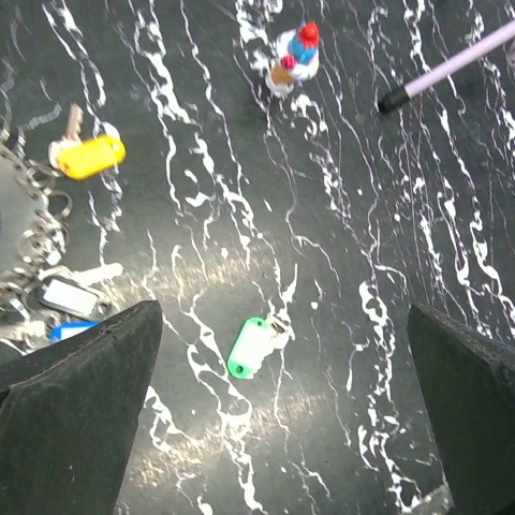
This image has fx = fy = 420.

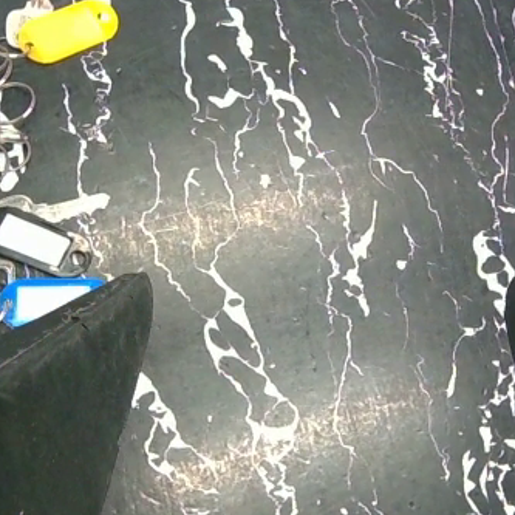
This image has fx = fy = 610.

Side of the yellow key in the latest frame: left.
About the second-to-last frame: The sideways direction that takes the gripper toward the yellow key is left.
